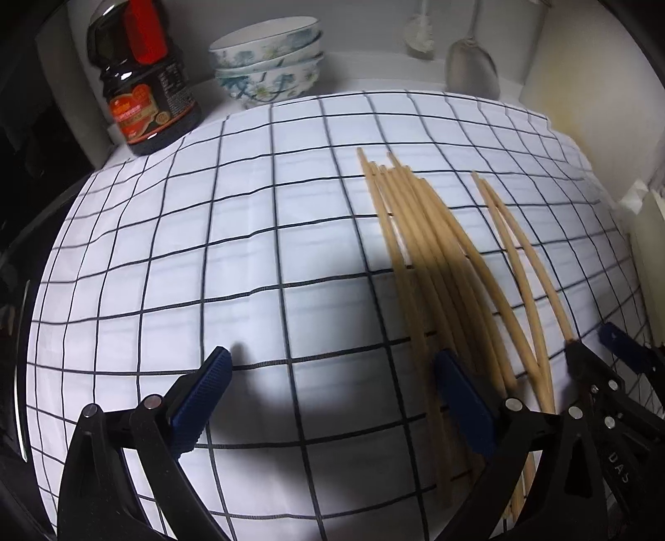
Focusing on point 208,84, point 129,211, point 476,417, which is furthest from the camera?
point 208,84

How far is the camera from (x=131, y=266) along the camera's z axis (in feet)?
0.465

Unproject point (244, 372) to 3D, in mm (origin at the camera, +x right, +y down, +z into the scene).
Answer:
(-42, 45, 112)

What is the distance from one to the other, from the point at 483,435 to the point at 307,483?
0.077m

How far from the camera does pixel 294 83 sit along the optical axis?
193mm

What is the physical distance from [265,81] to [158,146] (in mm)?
136

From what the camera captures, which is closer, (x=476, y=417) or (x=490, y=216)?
(x=476, y=417)

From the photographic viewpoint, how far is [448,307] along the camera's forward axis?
0.412 ft

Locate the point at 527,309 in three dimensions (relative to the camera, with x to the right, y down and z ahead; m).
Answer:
(0.120, 0.020, 0.123)

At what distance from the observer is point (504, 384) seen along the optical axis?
0.338ft

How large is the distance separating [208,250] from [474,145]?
9.85 inches

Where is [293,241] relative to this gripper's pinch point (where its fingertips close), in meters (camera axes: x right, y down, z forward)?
(-0.022, -0.056, 0.016)

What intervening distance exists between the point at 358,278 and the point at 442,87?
1.183 ft

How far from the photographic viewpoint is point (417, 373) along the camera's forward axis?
0.112 m

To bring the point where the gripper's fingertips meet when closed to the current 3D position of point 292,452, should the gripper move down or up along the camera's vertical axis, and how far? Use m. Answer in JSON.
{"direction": "down", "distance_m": 0.043}

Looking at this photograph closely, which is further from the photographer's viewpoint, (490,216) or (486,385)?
(490,216)

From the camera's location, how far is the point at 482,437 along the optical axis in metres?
0.060

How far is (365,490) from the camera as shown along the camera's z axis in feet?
0.278

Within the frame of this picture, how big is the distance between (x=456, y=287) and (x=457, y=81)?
11.17 inches

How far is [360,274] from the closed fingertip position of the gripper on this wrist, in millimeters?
40

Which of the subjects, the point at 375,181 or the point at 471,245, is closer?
the point at 471,245

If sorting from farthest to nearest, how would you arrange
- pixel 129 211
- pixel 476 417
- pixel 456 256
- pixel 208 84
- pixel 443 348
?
pixel 208 84, pixel 129 211, pixel 456 256, pixel 443 348, pixel 476 417

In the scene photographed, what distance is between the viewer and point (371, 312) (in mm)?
127

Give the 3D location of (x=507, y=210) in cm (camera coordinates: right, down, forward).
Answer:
(13.6, -5.2, 15.9)

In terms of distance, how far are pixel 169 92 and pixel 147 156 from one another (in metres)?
0.074

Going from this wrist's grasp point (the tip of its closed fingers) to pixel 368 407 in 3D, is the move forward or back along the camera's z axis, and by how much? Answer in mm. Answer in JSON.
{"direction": "back", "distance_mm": 25}

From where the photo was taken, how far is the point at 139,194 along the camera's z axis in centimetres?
17.2
